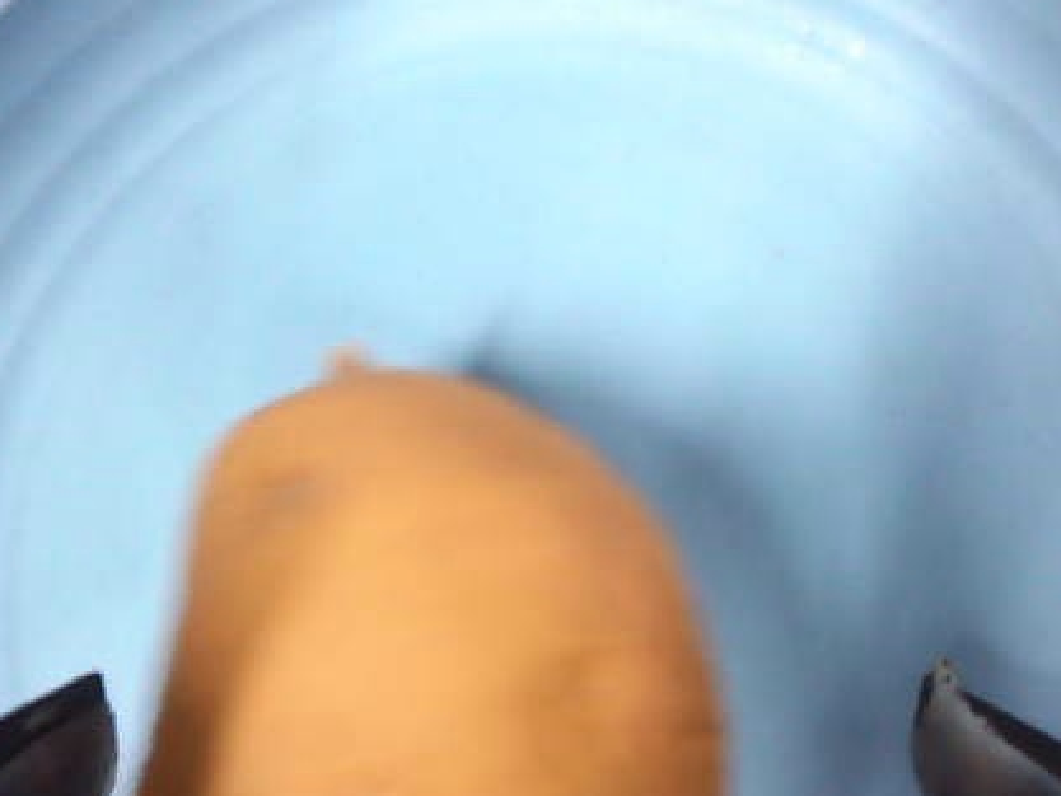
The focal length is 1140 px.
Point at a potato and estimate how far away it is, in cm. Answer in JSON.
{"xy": [436, 718], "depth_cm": 9.9}
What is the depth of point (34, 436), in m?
0.167
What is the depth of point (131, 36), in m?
0.164
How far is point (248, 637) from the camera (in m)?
0.111
